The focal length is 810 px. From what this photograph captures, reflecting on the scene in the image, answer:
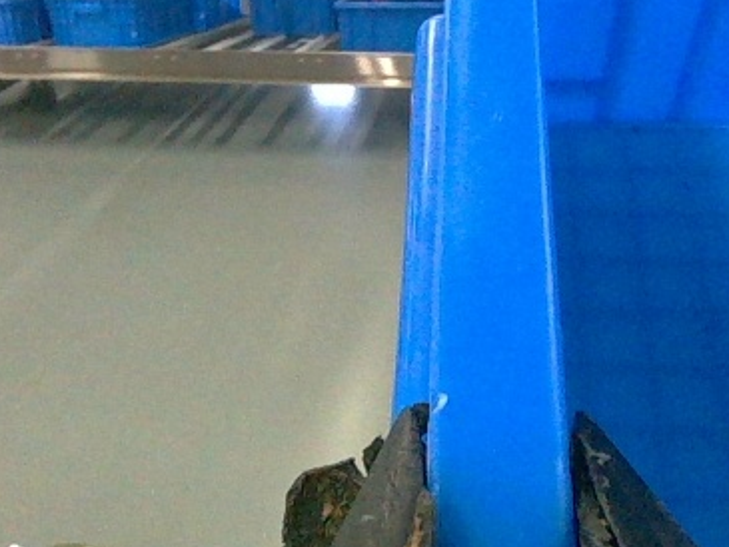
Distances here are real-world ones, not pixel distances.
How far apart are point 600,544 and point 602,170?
242 millimetres

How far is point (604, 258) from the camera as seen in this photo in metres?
0.282

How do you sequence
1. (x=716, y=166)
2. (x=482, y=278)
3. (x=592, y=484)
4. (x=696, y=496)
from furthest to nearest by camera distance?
(x=716, y=166), (x=696, y=496), (x=482, y=278), (x=592, y=484)

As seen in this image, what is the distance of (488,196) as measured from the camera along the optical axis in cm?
11.0

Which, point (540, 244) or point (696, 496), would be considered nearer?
point (540, 244)

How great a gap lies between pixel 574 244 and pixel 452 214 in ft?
0.617

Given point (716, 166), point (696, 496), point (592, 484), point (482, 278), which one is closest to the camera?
point (592, 484)

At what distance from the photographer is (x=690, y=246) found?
11.04 inches

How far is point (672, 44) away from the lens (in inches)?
10.89

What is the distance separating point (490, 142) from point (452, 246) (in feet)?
0.063

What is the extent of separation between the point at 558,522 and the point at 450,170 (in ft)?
0.171

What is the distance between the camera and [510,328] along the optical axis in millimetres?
98

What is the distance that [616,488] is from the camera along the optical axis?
0.079 metres

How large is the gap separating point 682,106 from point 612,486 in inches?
10.07

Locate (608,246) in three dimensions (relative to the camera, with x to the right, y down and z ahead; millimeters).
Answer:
(88, -10, 284)

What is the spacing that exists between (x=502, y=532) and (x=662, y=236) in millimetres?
224

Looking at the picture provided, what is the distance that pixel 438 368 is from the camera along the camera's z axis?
0.096 m

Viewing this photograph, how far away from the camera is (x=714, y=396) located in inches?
9.92

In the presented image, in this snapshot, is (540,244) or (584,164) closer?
(540,244)

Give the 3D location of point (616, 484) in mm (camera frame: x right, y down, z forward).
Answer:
(25, 21, 80)

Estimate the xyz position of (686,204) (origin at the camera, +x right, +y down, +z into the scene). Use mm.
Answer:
(119, -25, 289)

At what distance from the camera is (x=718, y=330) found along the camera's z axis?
263 millimetres
